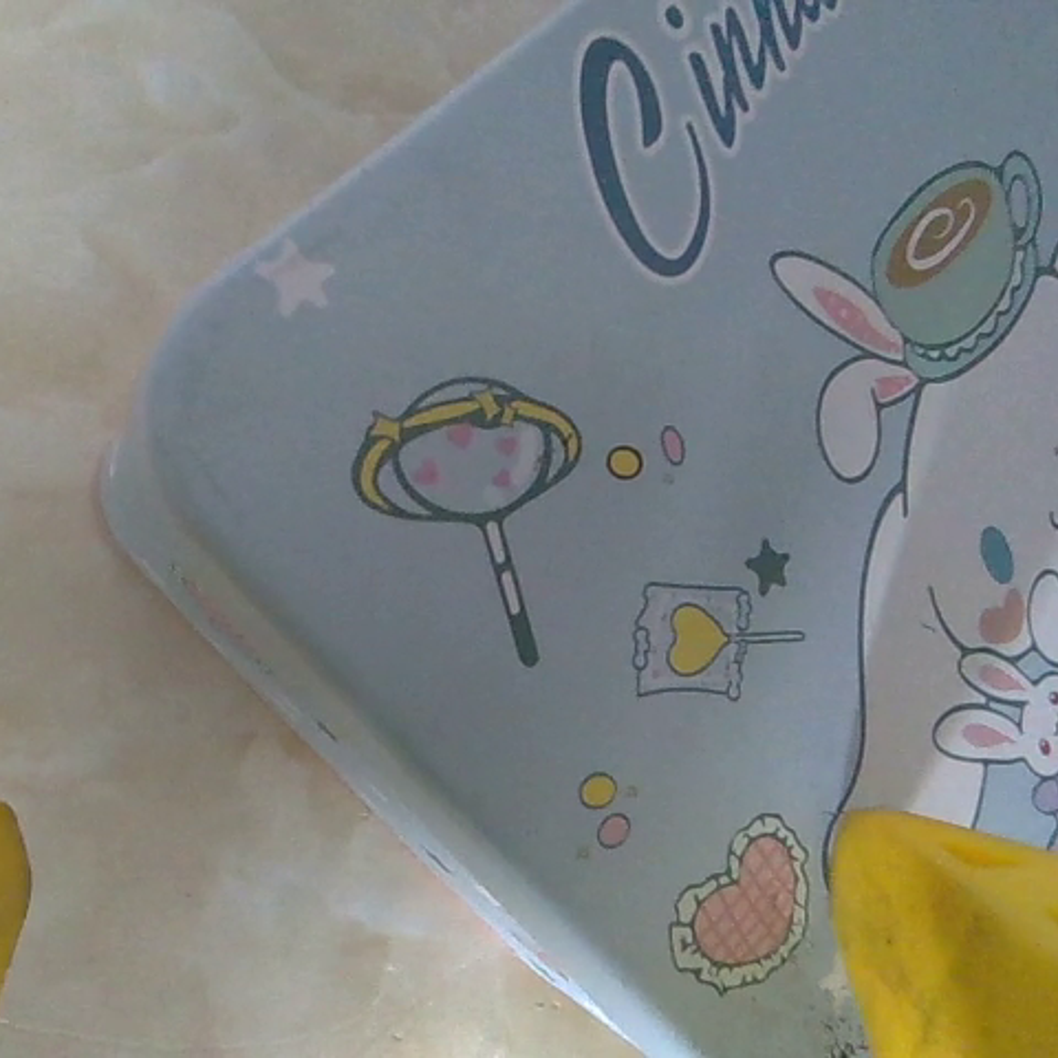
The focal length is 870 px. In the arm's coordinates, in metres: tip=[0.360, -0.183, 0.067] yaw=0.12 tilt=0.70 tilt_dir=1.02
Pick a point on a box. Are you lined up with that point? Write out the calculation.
Box: at (644, 472)
Going straight down, the gripper lands at: (270, 767)
Gap right in the picture ≈ 0.011 m
Gap up in the picture ≈ 0.039 m
Picture right, in the arm's axes = (cos(yaw), sin(yaw)) = (cos(0.12), sin(0.12)) = (0.993, 0.120)
Picture up, in the arm's axes = (-sin(yaw), cos(yaw)) = (-0.120, 0.993)
Move = gap right · picture right + gap up · picture up = 0.011 · (0.993, 0.120) + 0.039 · (-0.120, 0.993) = (0.006, 0.040) m
Target = tip + move = (0.360, -0.183) + (0.006, 0.040) = (0.366, -0.143) m
Distance to move = √(0.006² + 0.040²) = 0.040 m
Lined up (within 0.02 m)? 0.040 ≥ 0.02, so no
